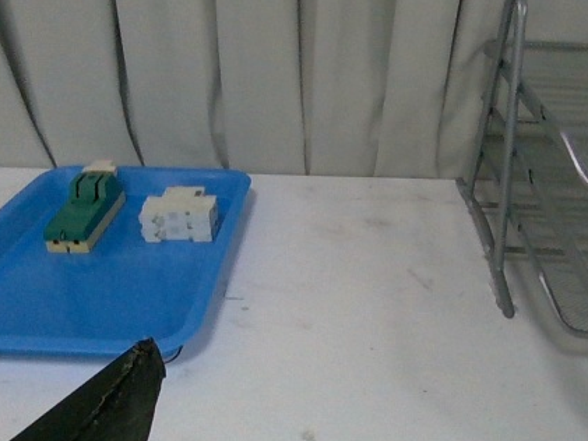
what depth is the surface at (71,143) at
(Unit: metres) Approximately 0.757 meters.
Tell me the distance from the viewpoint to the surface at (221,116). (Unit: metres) Approximately 0.728 meters.
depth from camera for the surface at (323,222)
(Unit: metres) Approximately 0.661 meters.
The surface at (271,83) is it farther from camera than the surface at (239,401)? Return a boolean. True
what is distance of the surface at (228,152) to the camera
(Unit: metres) Approximately 0.748 meters.
